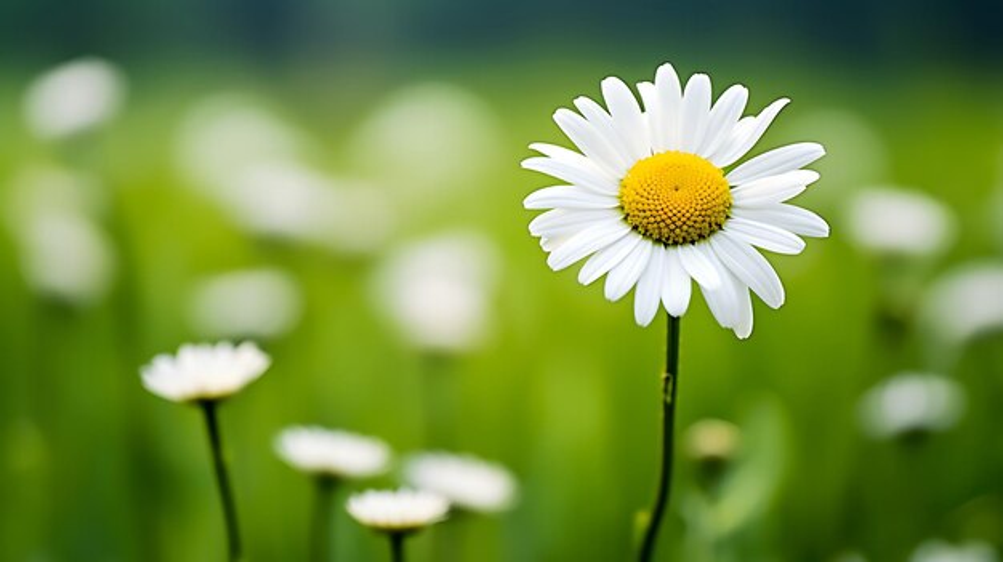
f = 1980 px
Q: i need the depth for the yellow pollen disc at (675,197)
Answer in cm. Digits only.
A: 30.9
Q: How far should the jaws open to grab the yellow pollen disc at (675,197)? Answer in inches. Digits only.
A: 0.7
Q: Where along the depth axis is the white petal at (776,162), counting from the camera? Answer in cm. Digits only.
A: 31.5
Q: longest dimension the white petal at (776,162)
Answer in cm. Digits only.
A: 1.6
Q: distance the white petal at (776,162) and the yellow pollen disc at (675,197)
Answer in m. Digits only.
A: 0.018
